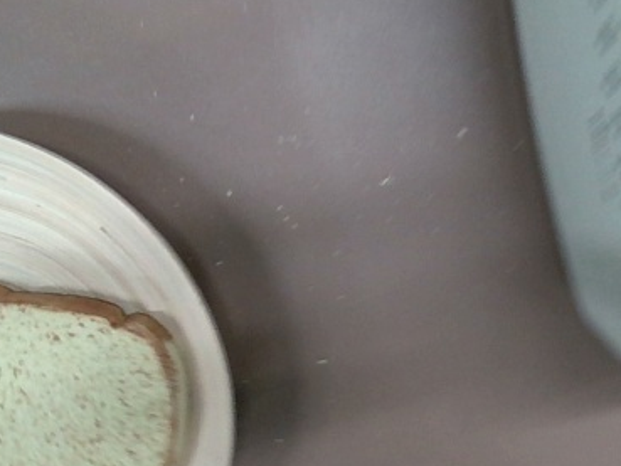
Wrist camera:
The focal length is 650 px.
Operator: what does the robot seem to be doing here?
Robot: it's probably handling some food, maybe about to pick it up, but one photo doesn't make the task certain.
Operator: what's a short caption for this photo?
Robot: sliced bread on a round plate
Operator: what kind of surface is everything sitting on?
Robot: a plain greyish-brown surface with small pale specks scattered over it.
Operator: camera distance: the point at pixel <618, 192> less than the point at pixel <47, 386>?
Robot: yes
